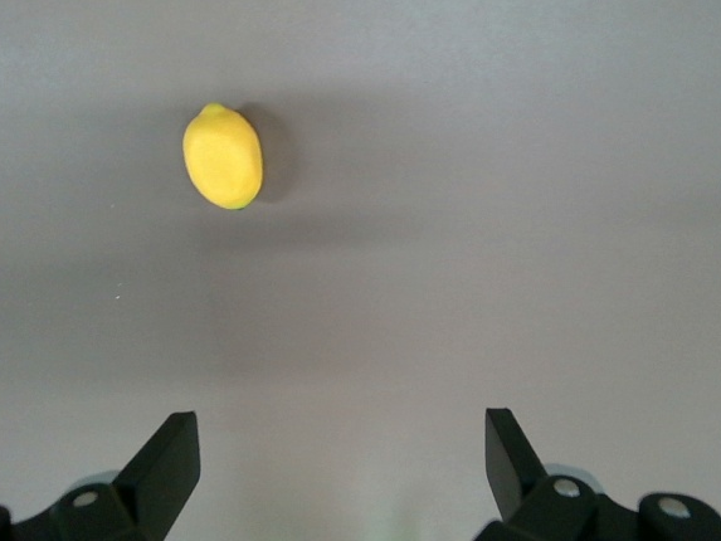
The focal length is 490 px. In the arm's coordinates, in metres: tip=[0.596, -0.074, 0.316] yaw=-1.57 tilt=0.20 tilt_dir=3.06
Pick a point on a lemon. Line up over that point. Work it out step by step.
Lemon: pixel (222, 144)
Spot straight below the gripper: (364, 198)
Gap right in the picture ≈ -0.114 m
Gap up in the picture ≈ 0.060 m
Picture right, in the arm's axes = (cos(yaw), sin(yaw)) = (cos(-1.57), sin(-1.57)) = (0.001, -1.000)
Picture up, in the arm's axes = (-sin(yaw), cos(yaw)) = (1.000, 0.001)
Move = gap right × picture right + gap up × picture up = -0.114 × (0.001, -1.000) + 0.060 × (1.000, 0.001) = (0.060, 0.114) m
New position = tip + move = (0.596, -0.074) + (0.060, 0.114) = (0.656, 0.040) m
Length of the move = √(0.060² + 0.114²) = 0.129 m
Already lined up (within 0.02 m)? 0.129 ≥ 0.02, so no
